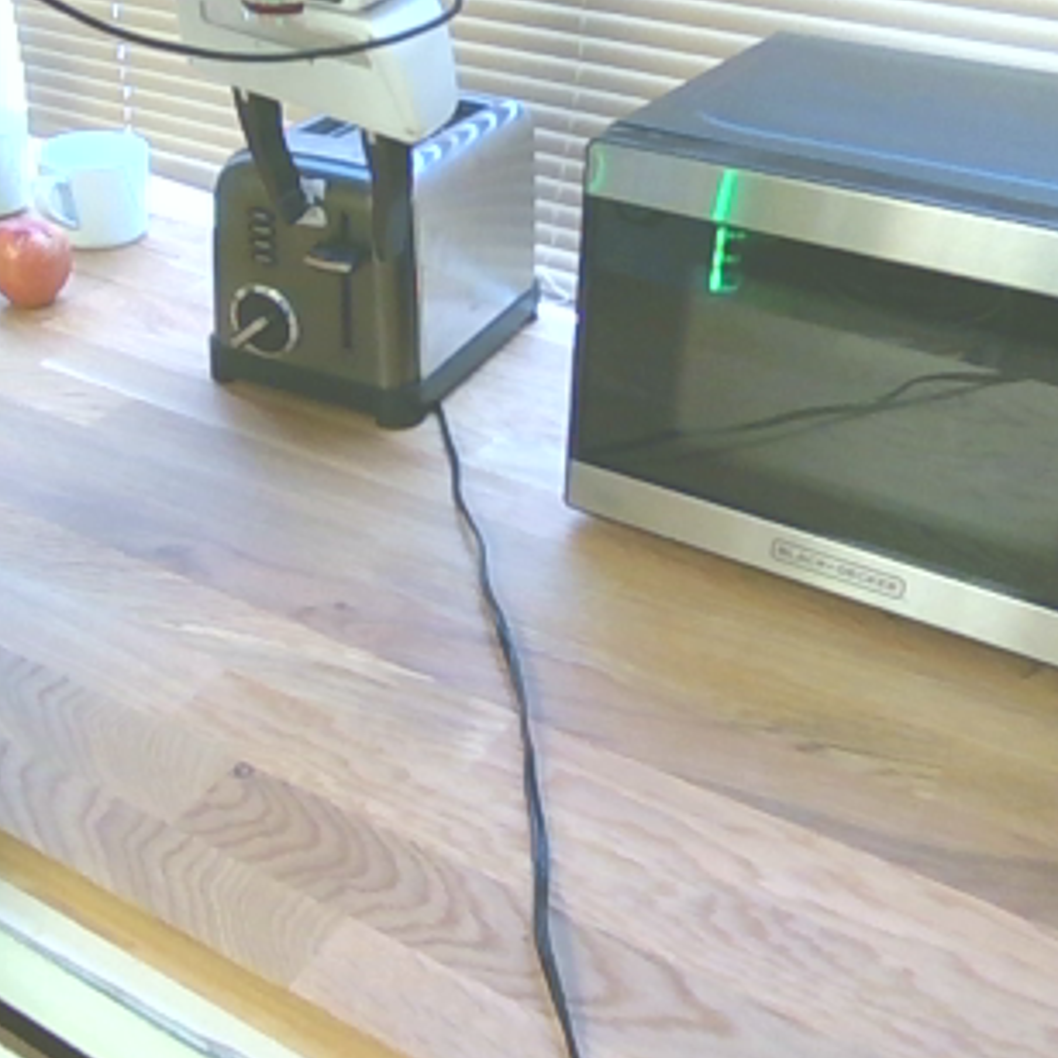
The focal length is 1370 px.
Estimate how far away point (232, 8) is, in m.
0.788
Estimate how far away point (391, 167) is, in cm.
77.8
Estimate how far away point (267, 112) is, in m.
0.831
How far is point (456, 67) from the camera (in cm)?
72.9
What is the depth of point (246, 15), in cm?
78.2
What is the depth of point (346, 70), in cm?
74.5
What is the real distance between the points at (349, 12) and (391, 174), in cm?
10.6
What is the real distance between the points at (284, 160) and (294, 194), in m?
0.025
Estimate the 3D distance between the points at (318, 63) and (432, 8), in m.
0.081
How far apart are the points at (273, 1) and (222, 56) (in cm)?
9.1
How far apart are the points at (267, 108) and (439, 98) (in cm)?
14.8
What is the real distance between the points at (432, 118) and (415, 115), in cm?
1.0
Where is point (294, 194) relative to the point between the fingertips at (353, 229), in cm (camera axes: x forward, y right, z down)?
0.8, -3.8, -2.3
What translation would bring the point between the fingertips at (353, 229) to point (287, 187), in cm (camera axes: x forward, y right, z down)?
0.3, -4.1, -2.7
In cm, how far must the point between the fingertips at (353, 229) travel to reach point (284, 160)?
6.0
